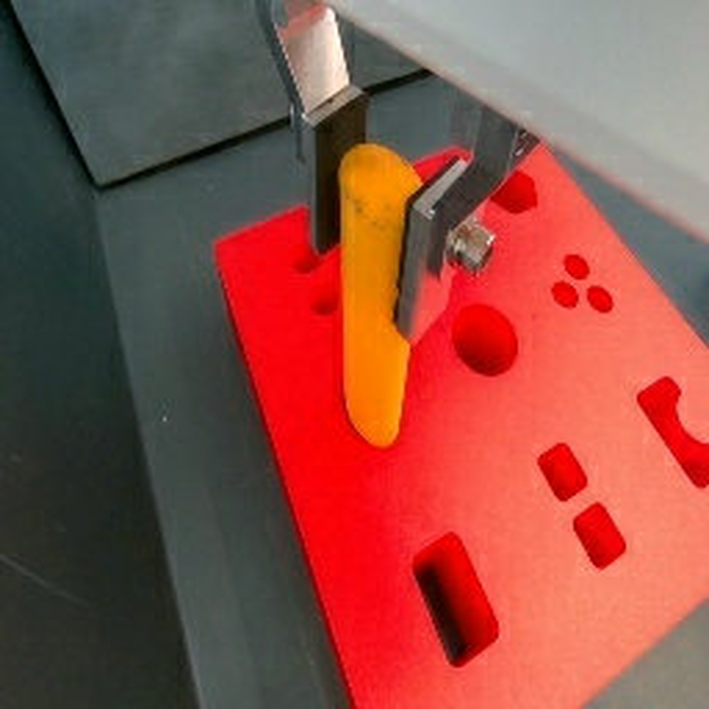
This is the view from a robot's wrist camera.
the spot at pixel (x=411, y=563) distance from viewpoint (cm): 18.4
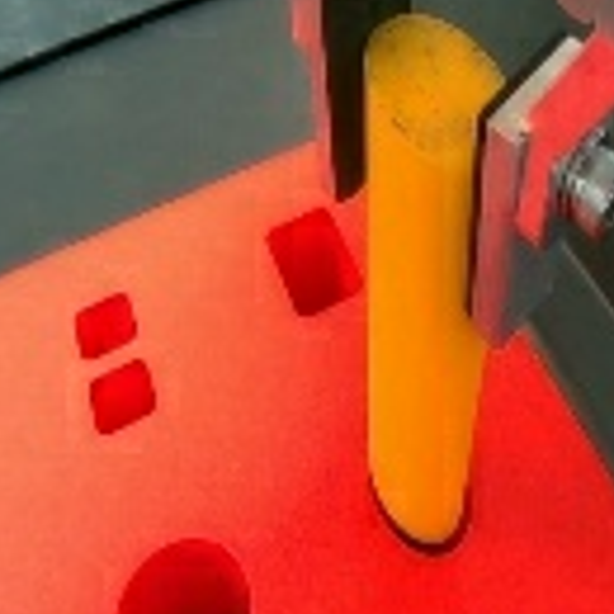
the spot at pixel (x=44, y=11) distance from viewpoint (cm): 42.5
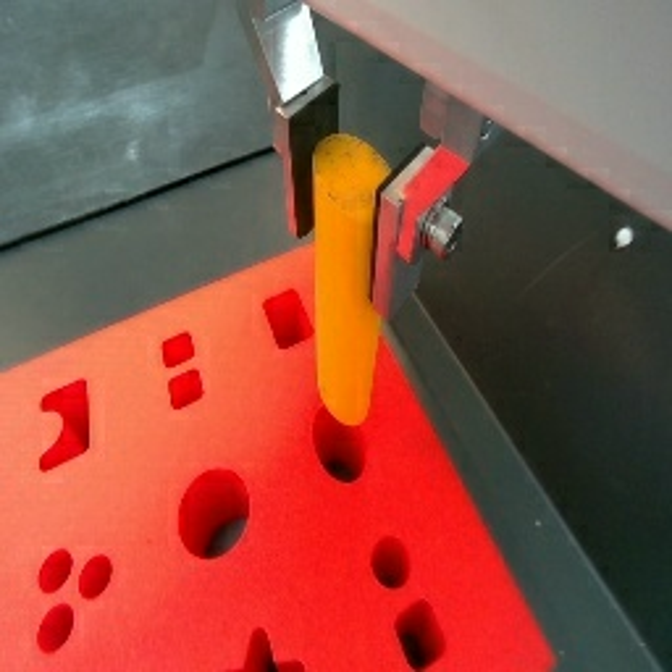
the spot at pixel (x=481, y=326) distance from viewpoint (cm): 28.3
